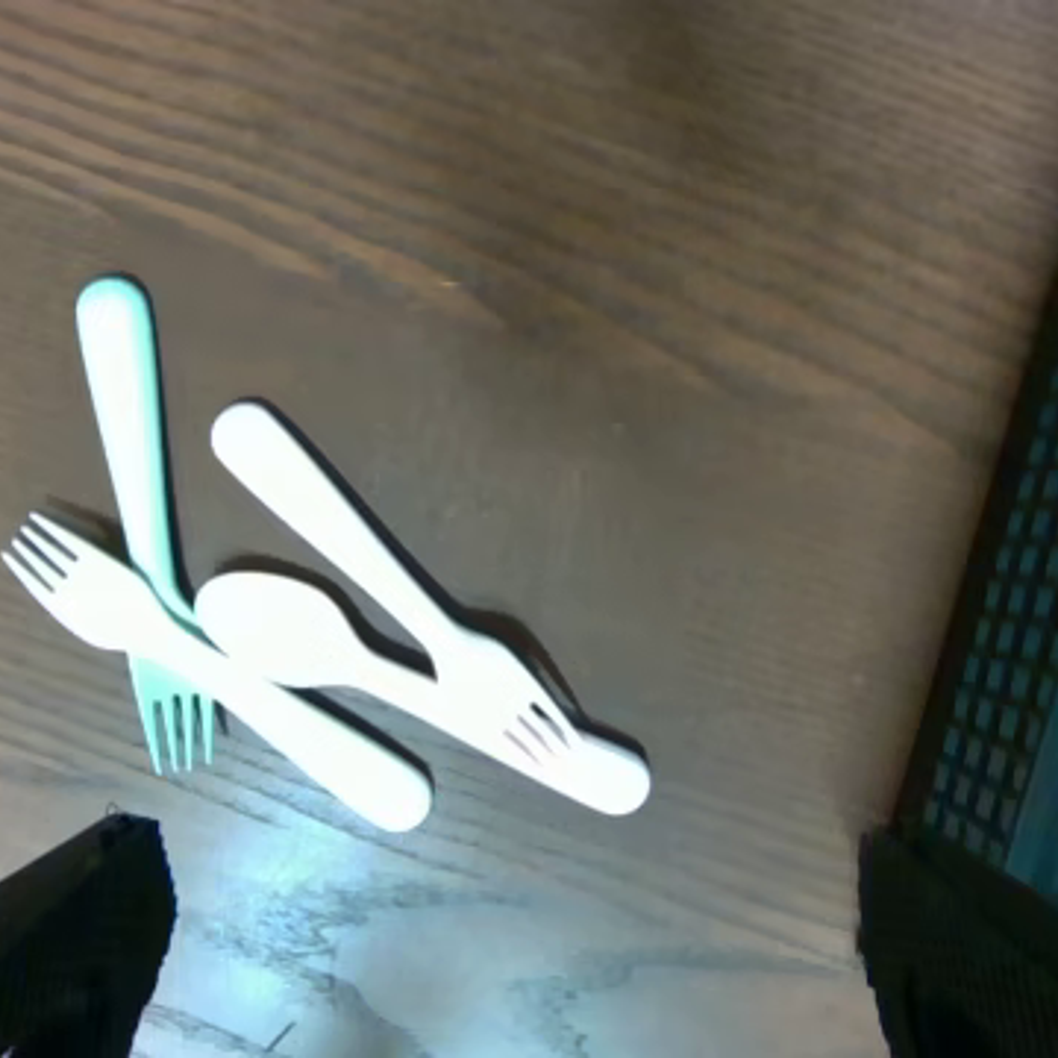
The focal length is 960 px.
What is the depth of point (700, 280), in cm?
32.3
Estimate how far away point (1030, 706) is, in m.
0.263
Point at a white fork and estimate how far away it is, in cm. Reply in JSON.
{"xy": [89, 589], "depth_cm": 30.0}
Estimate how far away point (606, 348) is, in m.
0.322
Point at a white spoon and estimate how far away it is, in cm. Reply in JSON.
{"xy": [271, 618], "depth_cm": 30.8}
